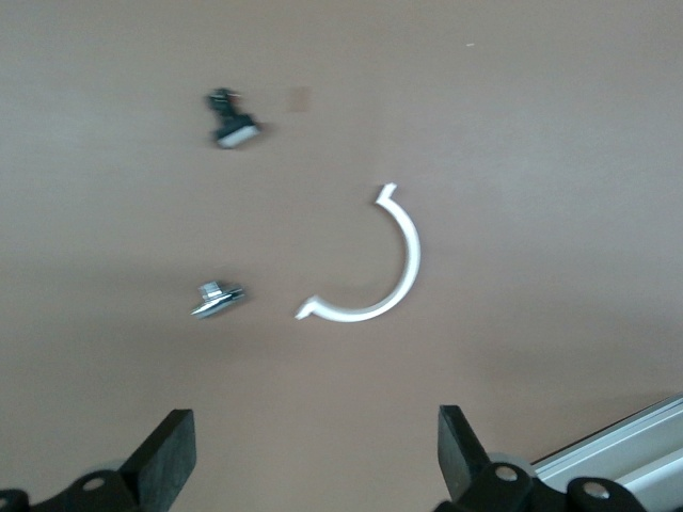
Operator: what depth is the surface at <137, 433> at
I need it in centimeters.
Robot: 53.7
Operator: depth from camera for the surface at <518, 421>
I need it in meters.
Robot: 0.553
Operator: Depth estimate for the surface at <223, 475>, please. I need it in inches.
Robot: 21.6
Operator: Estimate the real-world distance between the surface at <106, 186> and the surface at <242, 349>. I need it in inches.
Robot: 10.2
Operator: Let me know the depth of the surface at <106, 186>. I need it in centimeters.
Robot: 49.7
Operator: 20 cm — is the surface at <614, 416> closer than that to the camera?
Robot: No
